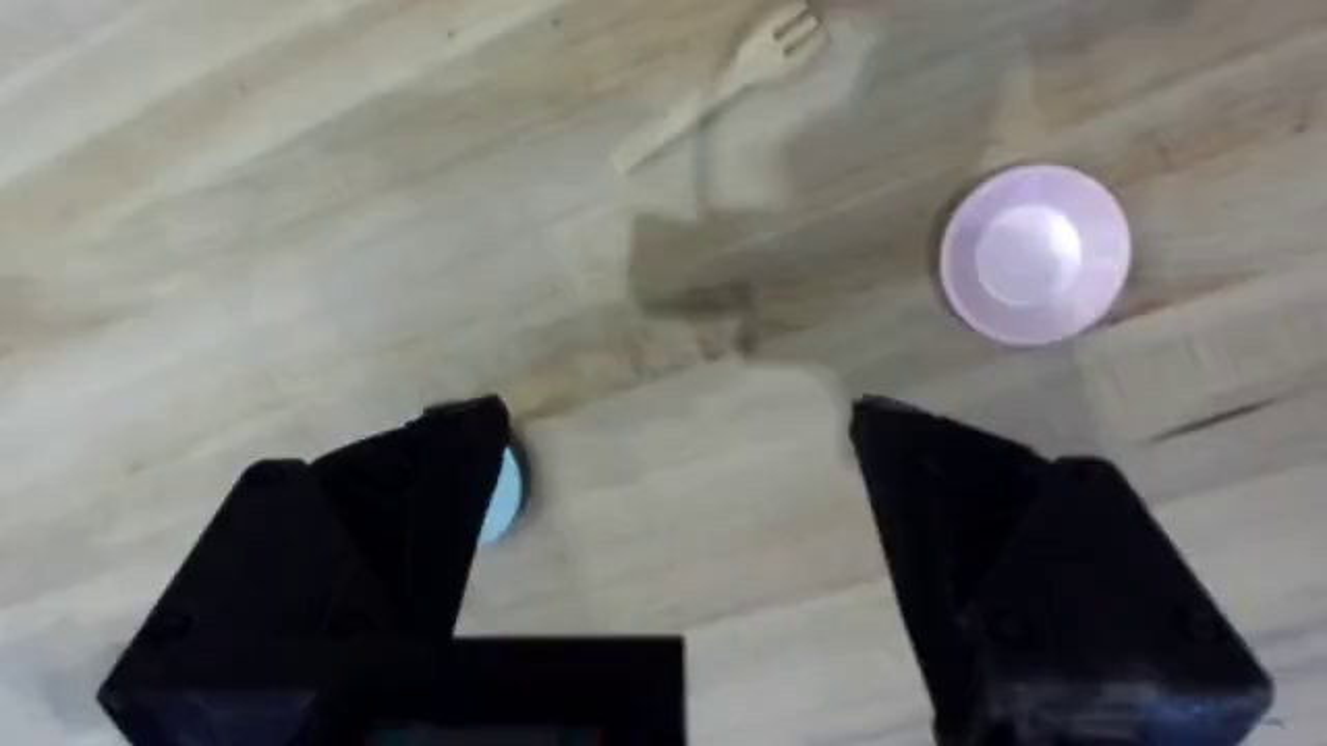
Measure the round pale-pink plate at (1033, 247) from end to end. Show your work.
Real size ≈ 7.9 cm
Endpoints: (942, 254), (1131, 254)
Size in the image = 1131 − 942 = 189 px
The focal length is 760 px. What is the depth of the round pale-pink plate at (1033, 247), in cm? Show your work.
Distance from the camera = focal length × real size / size in the image = 760 × 7.9 / 189 = 31.8 cm
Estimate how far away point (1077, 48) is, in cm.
32.5
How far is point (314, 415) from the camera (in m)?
0.429
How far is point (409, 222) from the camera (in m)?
0.393
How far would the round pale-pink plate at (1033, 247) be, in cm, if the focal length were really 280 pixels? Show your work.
Distance from the camera = focal length × real size / size in the image = 280 × 7.9 / 189 = 11.7 cm
